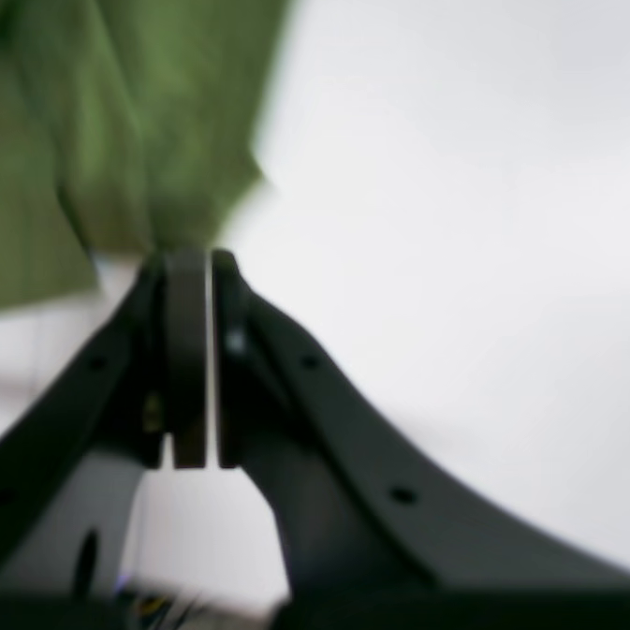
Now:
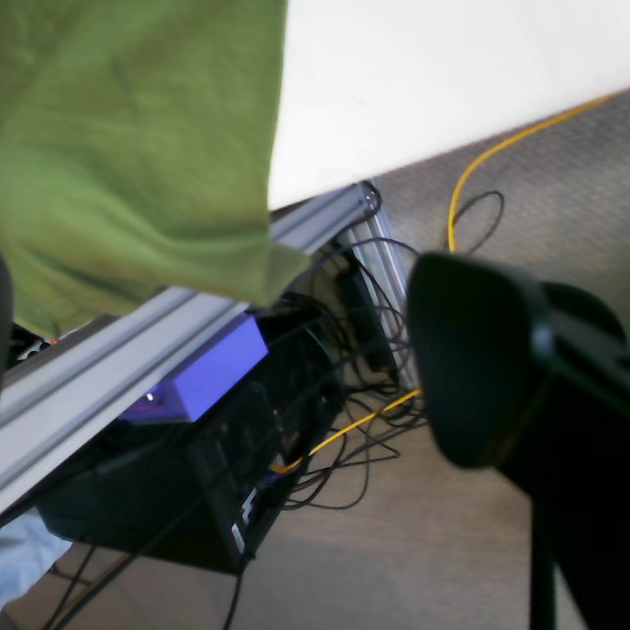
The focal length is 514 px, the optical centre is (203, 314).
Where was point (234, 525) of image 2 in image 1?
out of view
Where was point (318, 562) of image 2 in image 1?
out of view
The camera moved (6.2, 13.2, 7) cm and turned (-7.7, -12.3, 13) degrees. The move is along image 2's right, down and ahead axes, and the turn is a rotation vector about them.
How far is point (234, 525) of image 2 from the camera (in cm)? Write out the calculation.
In image 1: out of view, so can't triangulate
Estimated depth ≈ 71.4 cm
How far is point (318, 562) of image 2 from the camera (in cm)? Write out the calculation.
In image 1: out of view, so can't triangulate
Estimated depth ≈ 126.7 cm
